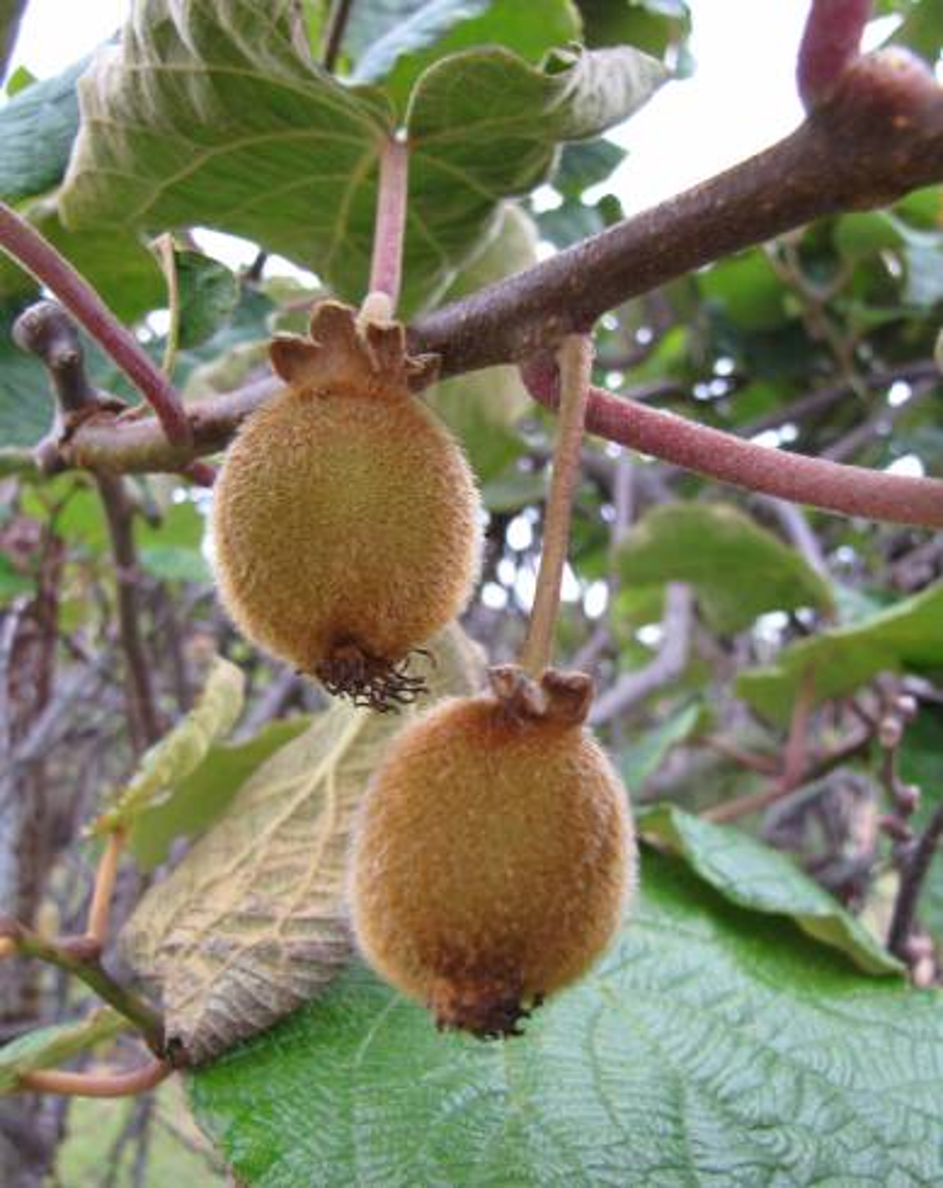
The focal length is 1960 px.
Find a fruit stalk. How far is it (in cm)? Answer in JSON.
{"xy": [558, 500], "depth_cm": 27.8}
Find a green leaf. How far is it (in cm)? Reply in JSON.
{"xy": [272, 876], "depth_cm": 36.6}
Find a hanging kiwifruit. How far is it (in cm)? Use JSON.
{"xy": [345, 510], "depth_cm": 27.5}
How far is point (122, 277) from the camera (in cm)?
41.4
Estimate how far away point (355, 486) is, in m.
0.28
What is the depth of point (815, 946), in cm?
41.2
